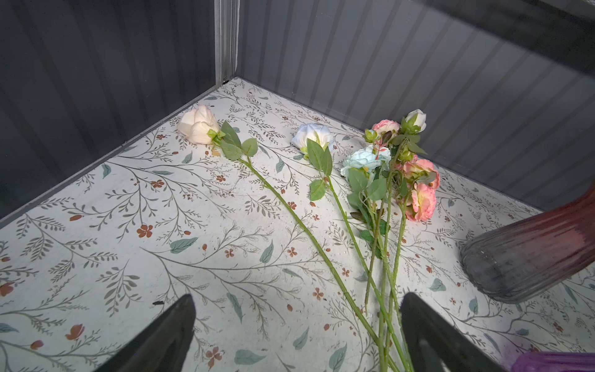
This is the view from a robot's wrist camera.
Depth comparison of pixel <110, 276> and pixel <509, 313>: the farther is pixel <509, 313>.
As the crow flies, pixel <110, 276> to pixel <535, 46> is thirty-one inches.
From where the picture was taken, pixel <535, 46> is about seventeen inches away.
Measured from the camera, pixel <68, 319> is eight inches away.
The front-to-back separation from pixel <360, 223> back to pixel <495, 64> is three inches.
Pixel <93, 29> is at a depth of twelve inches.
